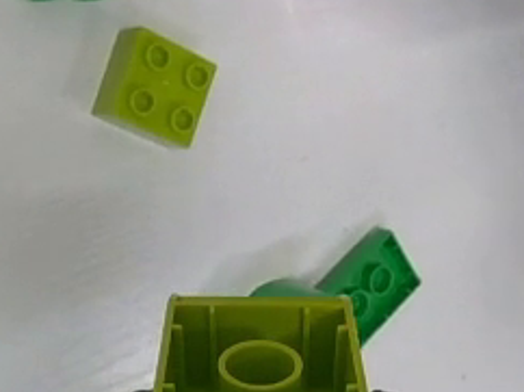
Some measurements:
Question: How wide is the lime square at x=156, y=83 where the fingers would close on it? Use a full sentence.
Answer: The real-world width of the lime square at x=156, y=83 is close to 3.5 centimetres.

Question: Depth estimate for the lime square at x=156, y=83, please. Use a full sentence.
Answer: In this image, the depth of the lime square at x=156, y=83 is roughly 28.8 centimetres.

